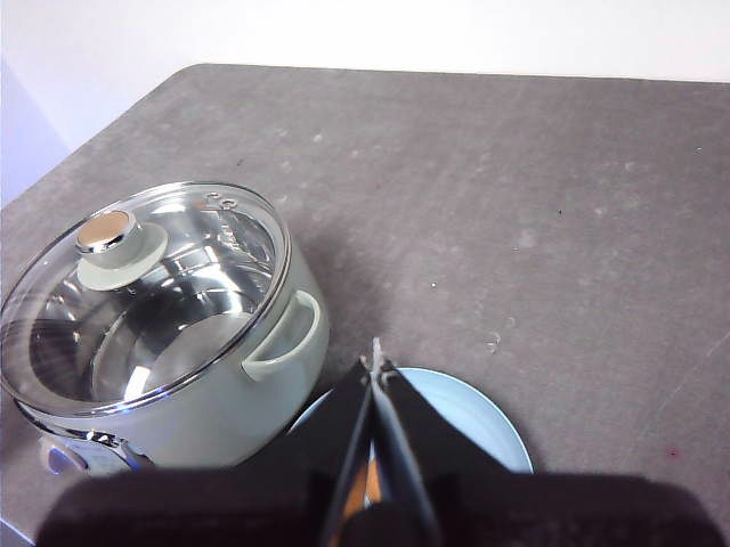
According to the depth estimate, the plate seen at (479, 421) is 40.6 cm from the camera.
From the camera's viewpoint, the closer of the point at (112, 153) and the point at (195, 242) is the point at (195, 242).
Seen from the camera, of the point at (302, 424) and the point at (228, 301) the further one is the point at (228, 301).
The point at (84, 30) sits 111.8 cm from the camera.
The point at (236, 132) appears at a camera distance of 81.4 cm.
